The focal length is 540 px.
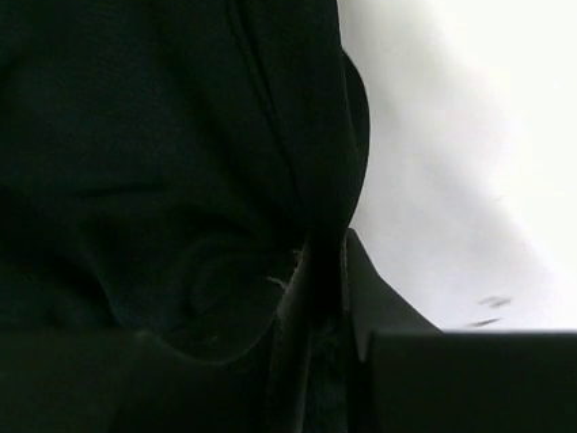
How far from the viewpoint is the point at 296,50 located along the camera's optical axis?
0.498ft

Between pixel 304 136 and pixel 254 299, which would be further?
pixel 304 136

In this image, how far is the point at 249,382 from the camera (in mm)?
66

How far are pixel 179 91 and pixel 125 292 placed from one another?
0.07 metres

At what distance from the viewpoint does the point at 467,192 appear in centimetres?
19.4

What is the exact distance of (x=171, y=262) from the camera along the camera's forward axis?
17.9 centimetres

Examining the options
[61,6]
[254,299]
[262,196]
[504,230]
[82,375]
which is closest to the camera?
[82,375]

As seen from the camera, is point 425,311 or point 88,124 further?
point 425,311

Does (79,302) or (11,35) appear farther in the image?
(79,302)

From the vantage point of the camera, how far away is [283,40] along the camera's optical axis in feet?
0.50

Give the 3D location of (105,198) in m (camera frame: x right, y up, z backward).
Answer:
(-0.057, 0.006, -0.174)

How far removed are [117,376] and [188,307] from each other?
145 millimetres

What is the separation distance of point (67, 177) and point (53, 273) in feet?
0.11

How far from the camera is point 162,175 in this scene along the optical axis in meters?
0.17

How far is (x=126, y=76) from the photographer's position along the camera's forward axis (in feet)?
0.51

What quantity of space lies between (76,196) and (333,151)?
8.1cm

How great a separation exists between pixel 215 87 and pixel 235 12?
0.074 ft

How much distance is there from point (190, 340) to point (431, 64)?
13.2 cm

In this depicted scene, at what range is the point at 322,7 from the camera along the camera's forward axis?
5.77 inches

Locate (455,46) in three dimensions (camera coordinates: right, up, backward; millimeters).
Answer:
(56, 57, -171)

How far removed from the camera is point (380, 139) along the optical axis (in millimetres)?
181

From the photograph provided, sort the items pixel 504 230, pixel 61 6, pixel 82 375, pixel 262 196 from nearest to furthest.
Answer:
pixel 82 375
pixel 61 6
pixel 262 196
pixel 504 230

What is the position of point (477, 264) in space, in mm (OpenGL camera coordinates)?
(75, -19, -207)
